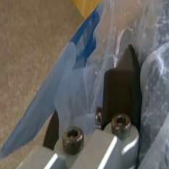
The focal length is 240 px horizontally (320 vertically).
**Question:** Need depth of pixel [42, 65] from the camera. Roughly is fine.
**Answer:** Around 21 inches

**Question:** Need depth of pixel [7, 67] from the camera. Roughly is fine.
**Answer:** Around 21 inches

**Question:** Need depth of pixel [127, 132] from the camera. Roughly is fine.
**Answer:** Around 4 inches

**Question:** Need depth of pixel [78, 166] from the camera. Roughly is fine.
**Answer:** Around 3 inches

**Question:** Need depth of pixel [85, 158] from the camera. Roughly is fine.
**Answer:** Around 3 inches

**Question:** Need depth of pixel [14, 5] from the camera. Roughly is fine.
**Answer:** Around 24 inches

